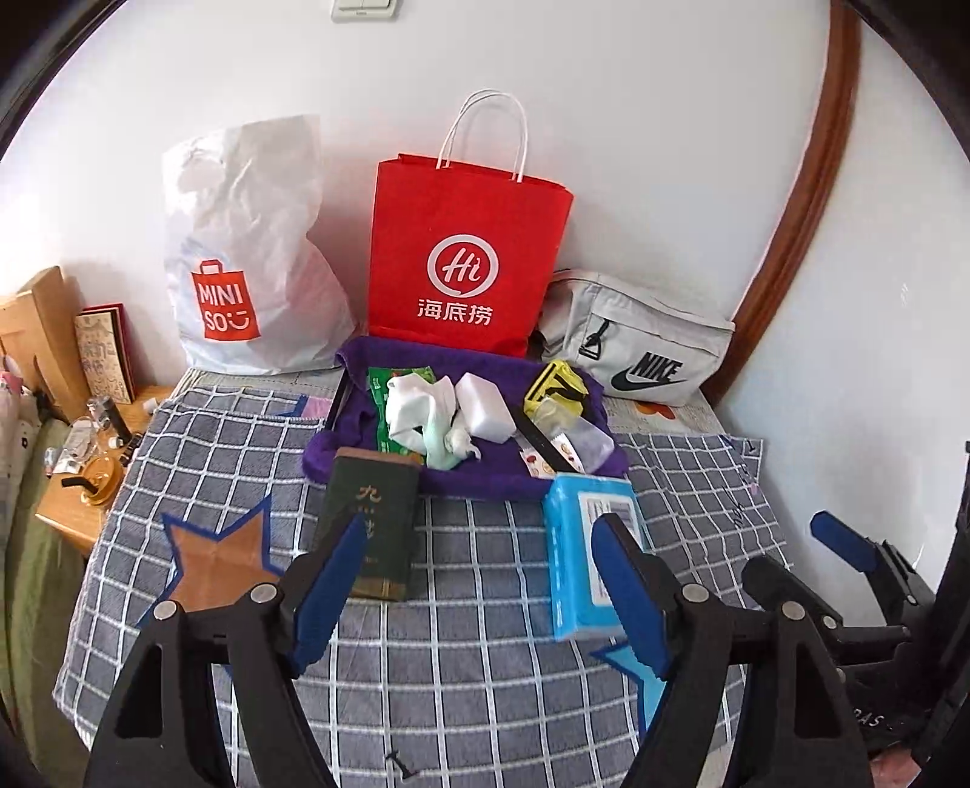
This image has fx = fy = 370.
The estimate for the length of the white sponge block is 9.1cm.
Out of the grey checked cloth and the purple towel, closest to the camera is the grey checked cloth.
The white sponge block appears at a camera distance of 42.5cm.
